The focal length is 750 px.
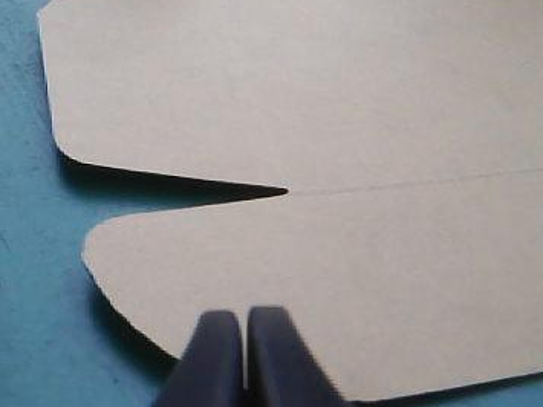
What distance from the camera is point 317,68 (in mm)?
421

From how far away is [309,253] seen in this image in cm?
33.4

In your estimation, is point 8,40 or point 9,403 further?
point 8,40

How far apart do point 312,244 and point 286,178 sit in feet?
0.13

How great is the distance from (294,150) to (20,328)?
15.5 centimetres

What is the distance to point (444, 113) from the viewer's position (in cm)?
40.9

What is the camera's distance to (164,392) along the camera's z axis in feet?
0.30

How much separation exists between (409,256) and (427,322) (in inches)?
1.33

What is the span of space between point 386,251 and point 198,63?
150mm

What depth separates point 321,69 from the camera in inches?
16.55

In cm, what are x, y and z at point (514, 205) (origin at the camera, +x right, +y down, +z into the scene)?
(11.7, 0.1, 37.1)

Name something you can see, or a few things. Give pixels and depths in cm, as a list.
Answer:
- rounded lid [396, 297]: 32.5 cm

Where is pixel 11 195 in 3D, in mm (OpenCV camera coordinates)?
(-116, -4, 332)

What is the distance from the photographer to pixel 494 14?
480 mm

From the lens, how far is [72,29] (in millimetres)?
412

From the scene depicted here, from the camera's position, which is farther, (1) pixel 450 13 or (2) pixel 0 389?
(1) pixel 450 13

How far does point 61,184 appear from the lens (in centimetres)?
34.0
